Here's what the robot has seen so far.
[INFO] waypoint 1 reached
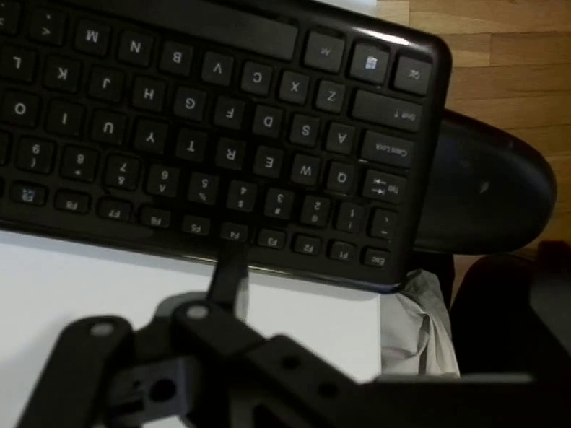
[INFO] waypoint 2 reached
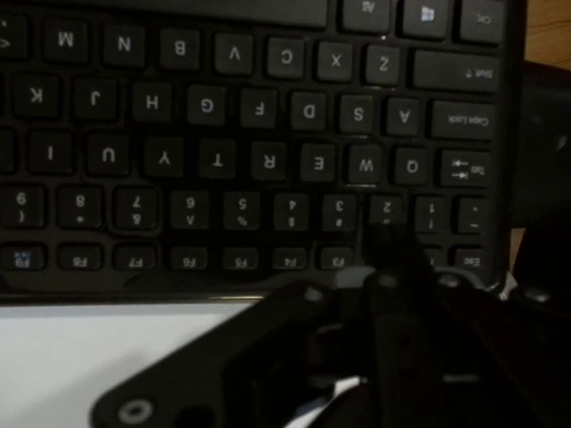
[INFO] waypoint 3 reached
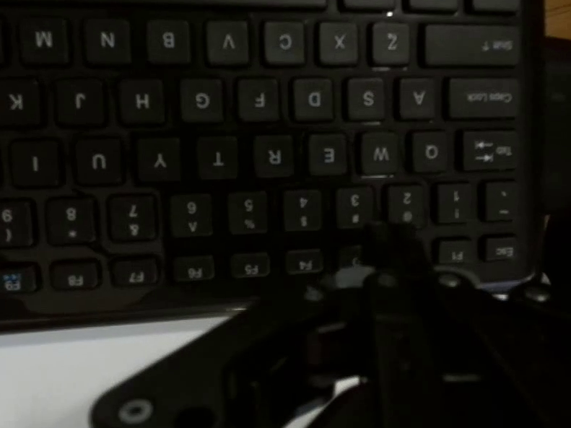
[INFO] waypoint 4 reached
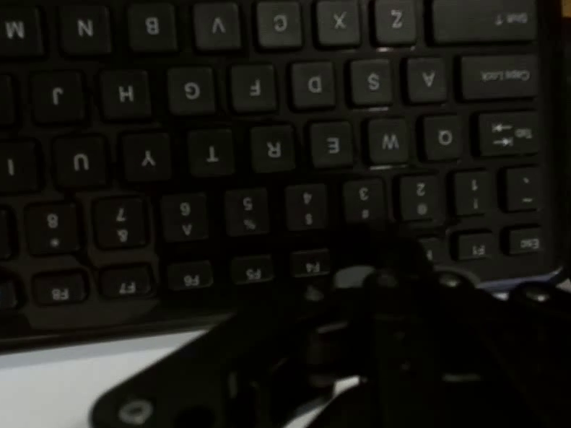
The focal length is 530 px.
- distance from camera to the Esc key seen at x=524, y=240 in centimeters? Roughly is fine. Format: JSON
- {"answer_cm": 18}
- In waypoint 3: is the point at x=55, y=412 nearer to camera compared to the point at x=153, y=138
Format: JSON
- {"answer": false}
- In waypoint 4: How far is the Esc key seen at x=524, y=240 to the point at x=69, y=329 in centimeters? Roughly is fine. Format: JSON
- {"answer_cm": 15}
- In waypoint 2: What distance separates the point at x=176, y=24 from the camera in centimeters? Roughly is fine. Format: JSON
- {"answer_cm": 19}
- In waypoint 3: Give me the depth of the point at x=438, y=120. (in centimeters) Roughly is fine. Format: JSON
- {"answer_cm": 19}
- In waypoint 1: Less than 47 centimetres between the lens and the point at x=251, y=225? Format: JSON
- {"answer": true}
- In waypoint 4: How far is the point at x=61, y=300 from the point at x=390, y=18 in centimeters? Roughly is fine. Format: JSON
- {"answer_cm": 13}
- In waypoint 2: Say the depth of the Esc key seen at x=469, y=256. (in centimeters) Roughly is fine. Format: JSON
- {"answer_cm": 22}
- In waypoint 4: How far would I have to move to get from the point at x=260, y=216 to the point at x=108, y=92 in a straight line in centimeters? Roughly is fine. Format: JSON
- {"answer_cm": 6}
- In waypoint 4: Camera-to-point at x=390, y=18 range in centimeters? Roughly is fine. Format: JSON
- {"answer_cm": 17}
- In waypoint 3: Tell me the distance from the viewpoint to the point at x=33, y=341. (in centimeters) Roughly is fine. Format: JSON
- {"answer_cm": 19}
